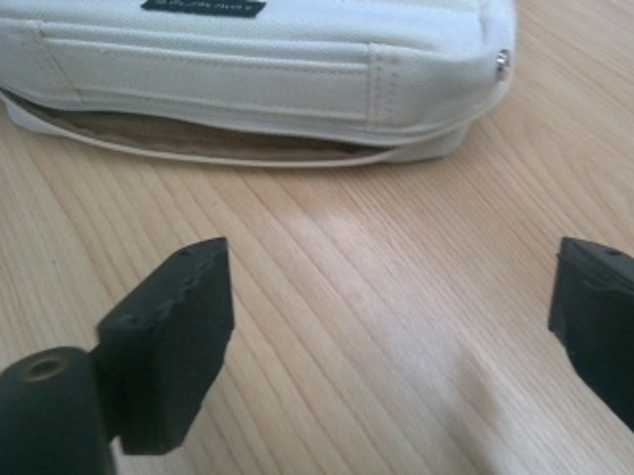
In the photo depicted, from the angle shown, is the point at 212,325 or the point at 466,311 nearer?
the point at 212,325

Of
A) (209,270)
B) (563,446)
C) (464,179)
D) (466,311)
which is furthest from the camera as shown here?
(464,179)

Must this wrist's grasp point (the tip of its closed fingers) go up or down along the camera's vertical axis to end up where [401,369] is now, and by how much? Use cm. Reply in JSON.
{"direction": "down", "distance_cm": 3.6}

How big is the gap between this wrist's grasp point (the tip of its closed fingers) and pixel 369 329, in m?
0.040

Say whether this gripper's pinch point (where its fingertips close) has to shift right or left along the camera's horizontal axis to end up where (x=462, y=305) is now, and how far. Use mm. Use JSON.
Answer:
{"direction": "right", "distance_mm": 31}

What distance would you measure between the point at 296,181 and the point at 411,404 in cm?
9.4

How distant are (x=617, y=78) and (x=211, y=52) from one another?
0.180m

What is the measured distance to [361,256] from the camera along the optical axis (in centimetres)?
15.6

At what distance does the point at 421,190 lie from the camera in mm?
167

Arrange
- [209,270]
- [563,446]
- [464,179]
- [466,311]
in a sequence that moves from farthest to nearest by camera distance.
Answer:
[464,179]
[466,311]
[563,446]
[209,270]

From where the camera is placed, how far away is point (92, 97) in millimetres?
174

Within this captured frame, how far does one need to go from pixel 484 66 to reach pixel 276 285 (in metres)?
0.104

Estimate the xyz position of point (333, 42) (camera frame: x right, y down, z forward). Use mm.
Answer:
(6, -63, 138)

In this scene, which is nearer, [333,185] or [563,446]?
[563,446]

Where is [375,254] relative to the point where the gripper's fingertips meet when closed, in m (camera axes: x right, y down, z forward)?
(0.003, 0.000, 0.045)

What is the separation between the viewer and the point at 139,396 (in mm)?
68

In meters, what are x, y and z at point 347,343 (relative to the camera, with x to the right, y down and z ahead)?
(0.010, 0.035, 0.141)

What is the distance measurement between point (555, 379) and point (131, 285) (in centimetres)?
14.7

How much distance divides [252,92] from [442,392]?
0.118 metres

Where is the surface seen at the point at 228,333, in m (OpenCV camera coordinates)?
(-0.018, 0.020, 0.093)

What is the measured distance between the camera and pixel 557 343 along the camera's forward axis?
0.439 ft

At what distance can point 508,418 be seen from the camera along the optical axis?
12.5 centimetres

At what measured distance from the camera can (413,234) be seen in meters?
0.158

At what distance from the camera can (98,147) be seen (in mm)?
193

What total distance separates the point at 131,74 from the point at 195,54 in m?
0.028

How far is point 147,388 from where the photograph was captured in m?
0.067

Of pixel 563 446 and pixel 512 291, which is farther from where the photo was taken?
pixel 512 291
